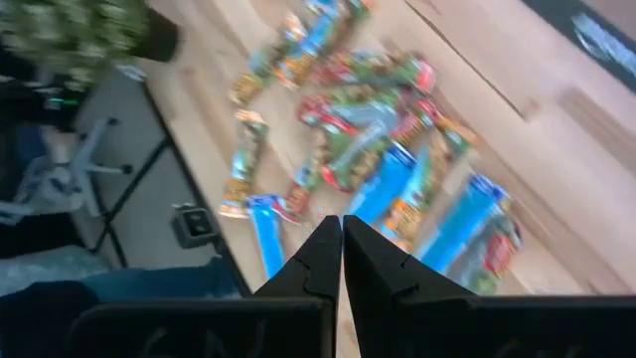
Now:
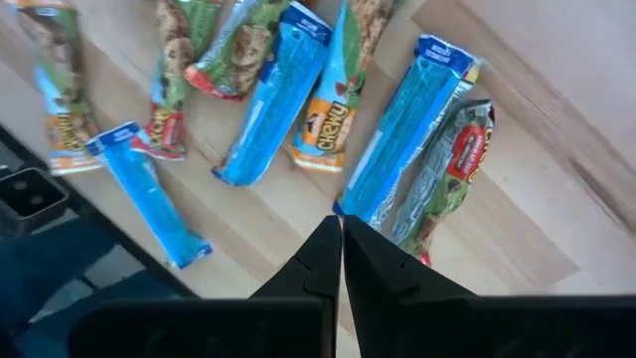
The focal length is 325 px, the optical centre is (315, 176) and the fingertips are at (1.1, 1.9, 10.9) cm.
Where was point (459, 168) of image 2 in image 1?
[490, 265]
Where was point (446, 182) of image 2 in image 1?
[480, 273]
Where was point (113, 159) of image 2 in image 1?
[257, 213]
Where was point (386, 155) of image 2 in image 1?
[439, 245]
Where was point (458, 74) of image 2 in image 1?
[495, 202]
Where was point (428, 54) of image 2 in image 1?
[476, 186]
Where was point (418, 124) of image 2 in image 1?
[464, 228]
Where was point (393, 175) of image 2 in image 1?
[442, 260]
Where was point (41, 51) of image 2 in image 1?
[243, 143]
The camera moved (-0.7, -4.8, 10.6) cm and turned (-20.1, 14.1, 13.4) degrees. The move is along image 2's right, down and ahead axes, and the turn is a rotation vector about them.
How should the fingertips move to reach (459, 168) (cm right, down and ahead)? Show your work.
Same point in image 1: (490, 265)
Lens distortion: small
With the camera's turn undone = (490, 265) rotated by (20.1, -14.1, -13.4) degrees = (397, 117)
Shift in x = 397 - 459 = -62 px
Pixels from centre = 397 - 315 = 82 px
Depth = (focal length * move right - pixels from centre * move ahead) / shift = (325 * (-0.7) - 82 * 10.6) / (-62) = (-227.5 - 869.2) / (-62) = -1096.7 / (-62) = 17.7 cm
Right of the camera = (x - centre x) * depth / focal length = (459 - 315) * 17.7 / 325 = 7.8 cm
Down from the camera = (y - centre y) * depth / focal length = (168 - 176) * 17.7 / 325 = -0.4 cm
From the fingertips = (right, down, depth) - fingertips = (7.8, -0.4, 17.7) - (1.1, 1.9, 10.9) = (6.7, -2.3, 6.8) cm
Between the fingers? no
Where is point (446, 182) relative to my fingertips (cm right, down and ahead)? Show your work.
Same point in image 1: (480, 273)
Lens distortion: small
With the camera's turn undone = (480, 273) rotated by (20.1, -14.1, -13.4) degrees = (390, 126)
Shift in x = 390 - 446 = -56 px
Pixels from centre = 390 - 315 = 75 px
Depth = (focal length * move right - pixels from centre * move ahead) / shift = (325 * (-0.7) - 75 * 10.6) / (-56) = (-227.5 - 795) / (-56) = -1022.5 / (-56) = 18.3 cm
Right of the camera = (x - centre x) * depth / focal length = (446 - 315) * 18.3 / 325 = 7.4 cm
Down from the camera = (y - centre y) * depth / focal length = (182 - 176) * 18.3 / 325 = 0.3 cm
From the fingertips = (right, down, depth) - fingertips = (7.4, 0.3, 18.3) - (1.1, 1.9, 10.9) = (6.3, -1.6, 7.4) cm
Between the fingers? no
